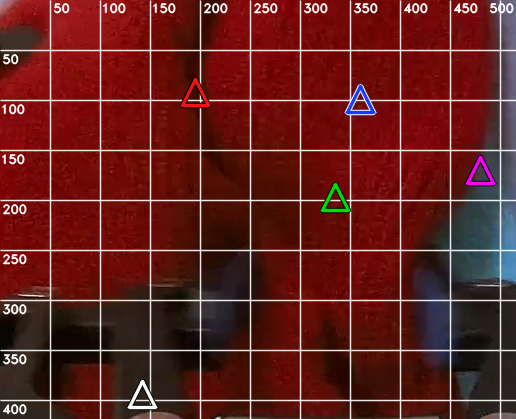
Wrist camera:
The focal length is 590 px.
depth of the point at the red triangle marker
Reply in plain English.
The z-distance from the camera to the point at the red triangle marker is 177 millimeters.
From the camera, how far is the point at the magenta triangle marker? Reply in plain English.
The camera is separated from the point at the magenta triangle marker by 185 millimeters.
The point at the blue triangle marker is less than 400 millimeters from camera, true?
yes
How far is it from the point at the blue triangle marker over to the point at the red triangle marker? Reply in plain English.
As the crow flies, the point at the blue triangle marker to the point at the red triangle marker is 51 millimeters.
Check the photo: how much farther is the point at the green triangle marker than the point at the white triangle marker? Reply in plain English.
From the viewpoint, the point at the green triangle marker is farther than the point at the white triangle marker by approximately 80 millimeters.
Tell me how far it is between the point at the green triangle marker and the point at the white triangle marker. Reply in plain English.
The direct distance between the point at the green triangle marker and the point at the white triangle marker works out to 91 millimeters.
